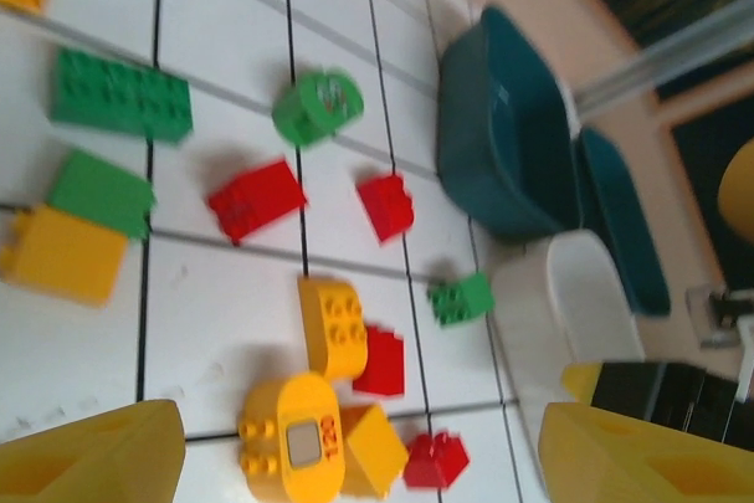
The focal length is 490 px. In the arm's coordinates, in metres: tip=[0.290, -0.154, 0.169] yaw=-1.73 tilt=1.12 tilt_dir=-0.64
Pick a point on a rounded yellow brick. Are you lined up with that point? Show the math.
Rounded yellow brick: pixel (292, 439)
Where the gripper would land if it went straight down: (86, 458)
Gap right in the image ≈ 0.078 m
Gap up in the image ≈ 0.011 m
Image right, in the arm's axes = (cos(yaw), sin(yaw)) = (cos(-1.73), sin(-1.73)) = (-0.159, -0.987)
Image up, in the arm's axes = (-sin(yaw), cos(yaw)) = (0.987, -0.159)
Move = gap right × image right + gap up × image up = 0.078 × (-0.159, -0.987) + 0.011 × (0.987, -0.159) = (-0.002, -0.079) m
Goal = tip + move = (0.290, -0.154) + (-0.002, -0.079) = (0.288, -0.233) m
Distance to move = √((-0.002)² + (-0.079)²) = 0.079 m
Lined up (within 0.02 m)? 0.079 ≥ 0.02, so no
